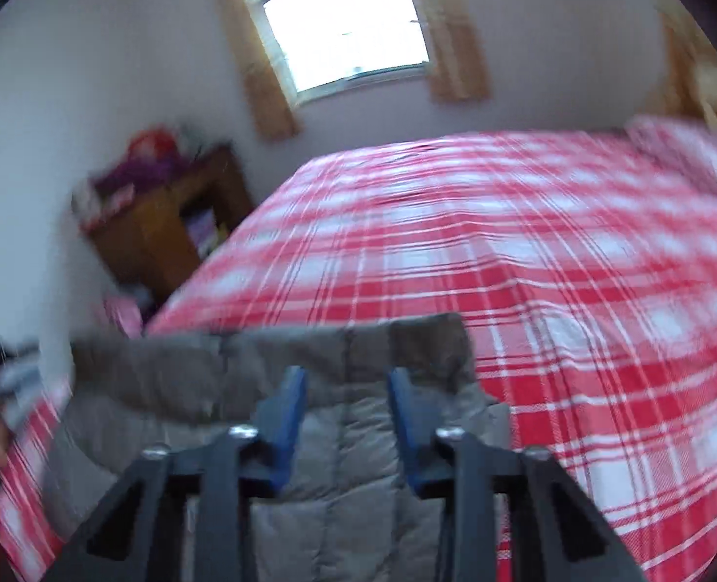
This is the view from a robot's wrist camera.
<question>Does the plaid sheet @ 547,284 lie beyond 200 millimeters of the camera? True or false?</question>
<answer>true</answer>
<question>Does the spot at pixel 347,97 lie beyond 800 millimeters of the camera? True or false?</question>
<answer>true</answer>
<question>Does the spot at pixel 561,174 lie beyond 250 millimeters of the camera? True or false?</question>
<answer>true</answer>
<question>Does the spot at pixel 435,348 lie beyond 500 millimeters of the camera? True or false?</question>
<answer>false</answer>
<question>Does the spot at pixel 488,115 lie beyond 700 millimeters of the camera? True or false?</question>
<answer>true</answer>
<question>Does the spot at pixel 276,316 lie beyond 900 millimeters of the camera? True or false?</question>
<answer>false</answer>
